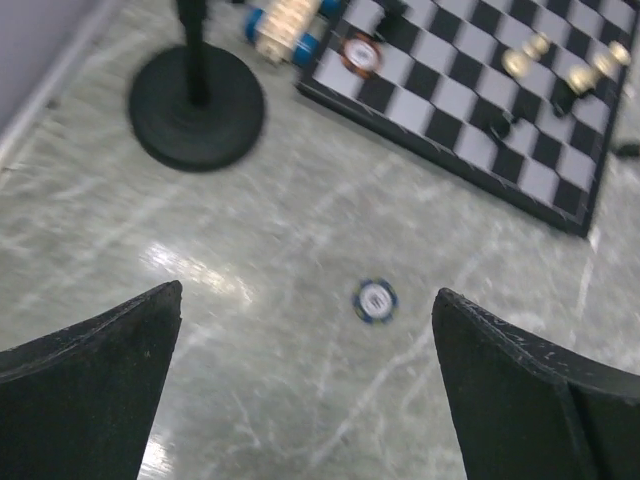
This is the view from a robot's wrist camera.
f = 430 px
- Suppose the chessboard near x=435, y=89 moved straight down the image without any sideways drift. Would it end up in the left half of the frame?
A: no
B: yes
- A
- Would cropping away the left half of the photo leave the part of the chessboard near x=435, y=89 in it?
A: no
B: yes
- B
